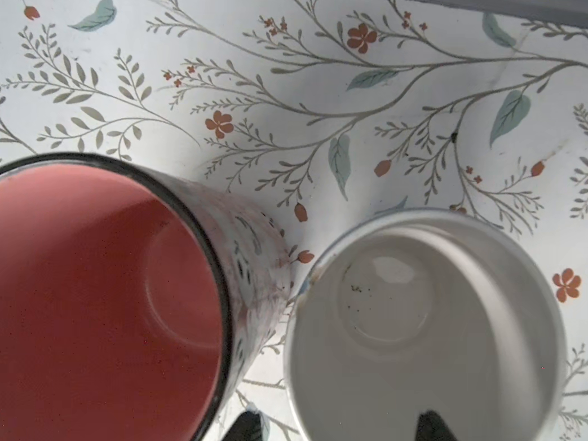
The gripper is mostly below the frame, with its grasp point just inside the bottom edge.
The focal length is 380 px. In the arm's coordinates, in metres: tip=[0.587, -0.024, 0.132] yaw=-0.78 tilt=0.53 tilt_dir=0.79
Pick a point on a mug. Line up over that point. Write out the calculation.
Mug: pixel (425, 324)
Spot straight below the gripper: (335, 331)
Offset right in the picture ≈ 0.049 m
Offset up in the picture ≈ 0.002 m
Picture right, in the arm's axes = (cos(yaw), sin(yaw)) = (cos(-0.78), sin(-0.78)) = (0.711, -0.703)
Picture up, in the arm's axes = (-sin(yaw), cos(yaw)) = (0.703, 0.711)
Move = offset right * picture right + offset up * picture up = 0.049 * (0.711, -0.703) + 0.002 * (0.703, 0.711) = (0.036, -0.033) m
Target = tip + move = (0.587, -0.024) + (0.036, -0.033) = (0.623, -0.057) m
Length of the move = sqrt(0.036^2 + (-0.033)^2) = 0.049 m
Lined up to begin with (within 0.02 m)? 0.049 >= 0.02, so no
